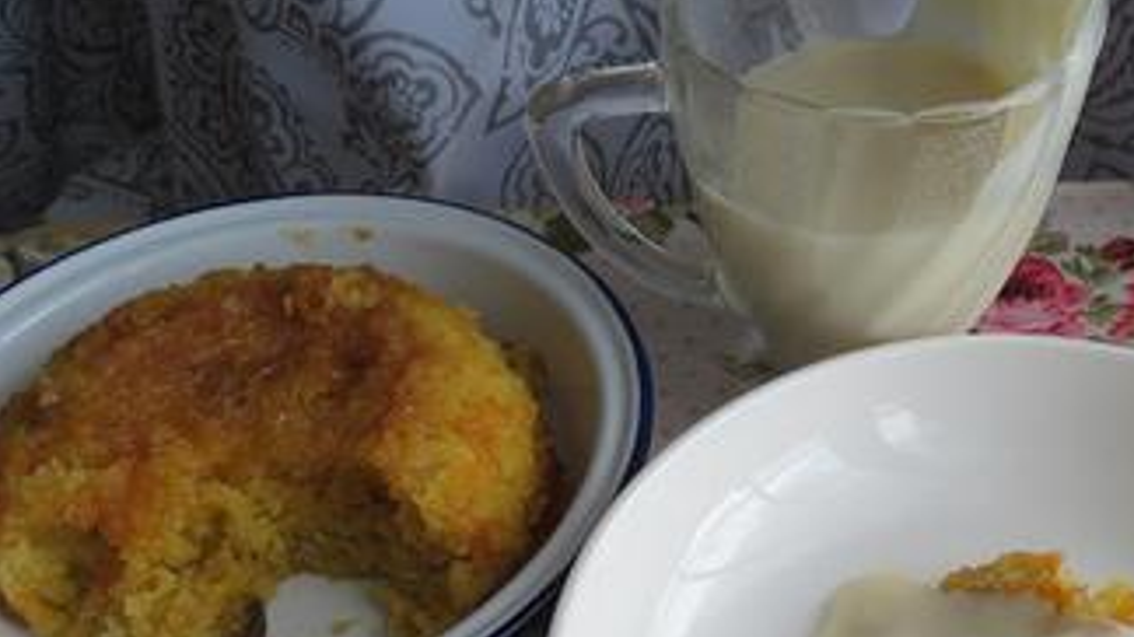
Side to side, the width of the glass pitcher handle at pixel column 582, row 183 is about 3.8 centimeters.
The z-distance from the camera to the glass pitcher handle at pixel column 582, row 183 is 61.8 centimeters.
